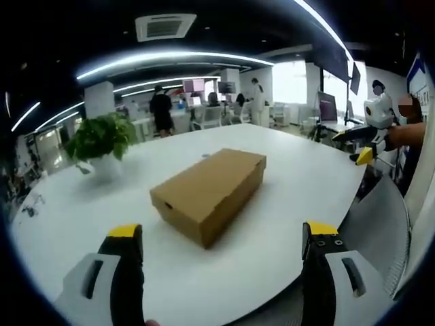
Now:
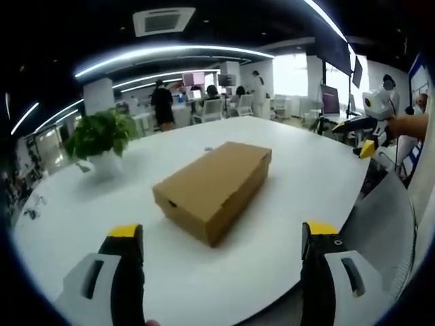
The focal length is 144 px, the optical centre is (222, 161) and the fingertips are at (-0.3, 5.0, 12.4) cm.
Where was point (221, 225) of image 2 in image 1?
[214, 228]
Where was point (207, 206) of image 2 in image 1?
[201, 208]
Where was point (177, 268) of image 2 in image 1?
[172, 268]
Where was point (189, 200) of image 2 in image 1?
[184, 202]
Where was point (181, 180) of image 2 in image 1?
[178, 184]
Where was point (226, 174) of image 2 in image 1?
[221, 179]
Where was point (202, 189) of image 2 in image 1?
[197, 193]
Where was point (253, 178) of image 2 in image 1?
[247, 183]
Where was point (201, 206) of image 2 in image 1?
[195, 209]
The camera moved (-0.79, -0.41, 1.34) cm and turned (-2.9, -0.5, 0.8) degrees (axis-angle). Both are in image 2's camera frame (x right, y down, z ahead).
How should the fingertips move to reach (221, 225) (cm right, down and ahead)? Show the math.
In image 1: (214, 228)
Lens distortion: small
Corrected for the turn = (214, 228) rotated by (2.9, 0.5, -0.8) degrees = (216, 219)
Disparity in y = 219 - 225 = -6 px, too small to triangulate
Estimated depth ~ 24.4 cm
Right of the camera ~ -0.3 cm
Down from the camera ~ 11.7 cm
From the fingertips = (right, down, depth) - fingertips = (-0.3, 11.7, 24.4) - (-0.3, 5.0, 12.4) = (0.0, 6.7, 12.0) cm
Between the fingers? no
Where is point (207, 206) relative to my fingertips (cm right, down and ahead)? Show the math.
In image 1: (201, 208)
Lens distortion: small
Corrected for the turn = (201, 208) rotated by (2.9, 0.5, -0.8) degrees = (203, 200)
Disparity in y = 200 - 206 = -6 px, too small to triangulate
Estimated depth ~ 22.5 cm
Right of the camera ~ -2.5 cm
Down from the camera ~ 7.3 cm
From the fingertips = (right, down, depth) - fingertips = (-2.5, 7.3, 22.5) - (-0.3, 5.0, 12.4) = (-2.2, 2.3, 10.1) cm
Between the fingers? no
